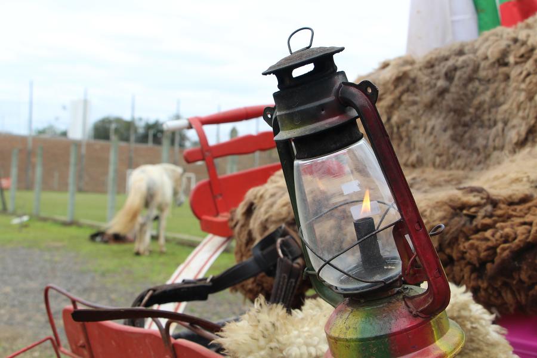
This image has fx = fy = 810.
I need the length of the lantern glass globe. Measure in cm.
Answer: close to 12.0 centimeters
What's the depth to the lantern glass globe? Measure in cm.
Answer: Close to 69.8 centimeters.
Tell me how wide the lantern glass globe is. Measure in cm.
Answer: Approximately 8.3 centimeters.
